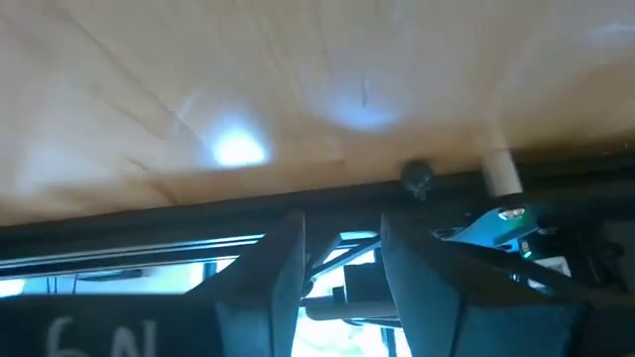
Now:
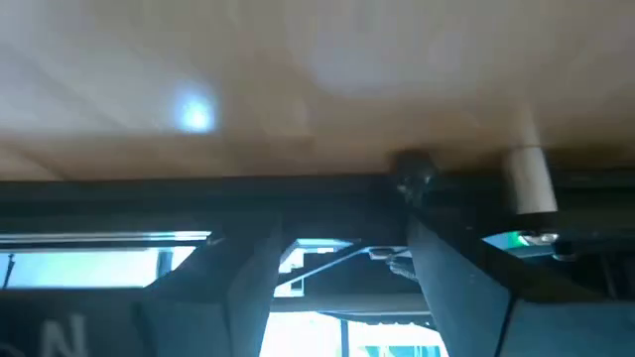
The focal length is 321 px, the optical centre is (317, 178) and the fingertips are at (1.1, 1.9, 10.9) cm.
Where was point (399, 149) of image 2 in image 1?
[405, 161]
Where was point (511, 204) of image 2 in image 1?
[490, 191]
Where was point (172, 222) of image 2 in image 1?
[245, 229]
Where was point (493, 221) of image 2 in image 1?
[484, 207]
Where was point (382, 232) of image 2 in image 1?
[400, 222]
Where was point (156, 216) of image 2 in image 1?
[233, 225]
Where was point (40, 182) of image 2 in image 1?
[161, 208]
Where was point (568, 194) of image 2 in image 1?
[540, 180]
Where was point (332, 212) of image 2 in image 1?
[361, 211]
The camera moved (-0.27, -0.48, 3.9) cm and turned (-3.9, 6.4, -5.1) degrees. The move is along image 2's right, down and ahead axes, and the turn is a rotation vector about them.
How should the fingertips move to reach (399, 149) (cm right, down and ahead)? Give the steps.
In image 1: (405, 161)
Lens distortion: small
Corrected for the turn = (405, 161) rotated by (3.9, -6.4, 5.1) degrees = (370, 146)
Disparity in x = 370 - 399 = -29 px
Pixels from centre = 370 - 317 = 53 px
Depth = (focal length · move right - pixels from centre · move ahead) / disparity = (321 · (-0.27) - 53 · 3.9) / (-29) = (-86.67 - 206.7) / (-29) = -293.37 / (-29) = 10.1 cm
Right of the camera = (x - centre x) · depth / focal length = (399 - 317) · 10.1 / 321 = 2.6 cm
Down from the camera = (y - centre y) · depth / focal length = (149 - 178) · 10.1 / 321 = -0.9 cm
Offset = (right, down, depth) - fingertips = (2.6, -0.9, 10.1) - (1.1, 1.9, 10.9) = (1.5, -2.8, -0.8) cm
Would the fingertips close on that exact spot? no
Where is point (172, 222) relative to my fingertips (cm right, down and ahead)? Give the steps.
In image 1: (245, 229)
Lens distortion: small
Corrected for the turn = (245, 229) rotated by (3.9, -6.4, 5.1) degrees = (204, 200)
Disparity in x = 204 - 172 = 32 px
Pixels from centre = 204 - 317 = -113 px
Depth = (focal length · move right - pixels from centre · move ahead) / disparity = (321 · (-0.27) - (-113) · 3.9) / 32 = (-86.67 - (-440.7)) / 32 = 354.03 / 32 = 11.1 cm
Right of the camera = (x - centre x) · depth / focal length = (172 - 317) · 11.1 / 321 = -5.0 cm
Down from the camera = (y - centre y) · depth / focal length = (222 - 178) · 11.1 / 321 = 1.5 cm
Offset = (right, down, depth) - fingertips = (-5.0, 1.5, 11.1) - (1.1, 1.9, 10.9) = (-6.1, -0.4, 0.2) cm
Would the fingertips close on that exact spot? no
